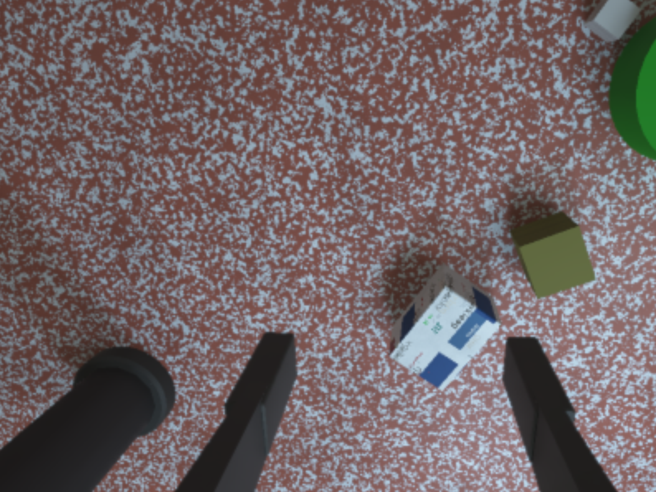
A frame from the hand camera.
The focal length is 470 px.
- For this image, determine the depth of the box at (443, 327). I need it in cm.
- 35.0 centimetres
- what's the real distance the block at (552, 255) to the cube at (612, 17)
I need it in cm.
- 16.5 centimetres
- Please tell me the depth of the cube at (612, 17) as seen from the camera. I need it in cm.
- 28.7 centimetres
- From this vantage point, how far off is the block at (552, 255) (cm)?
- 32.2 centimetres
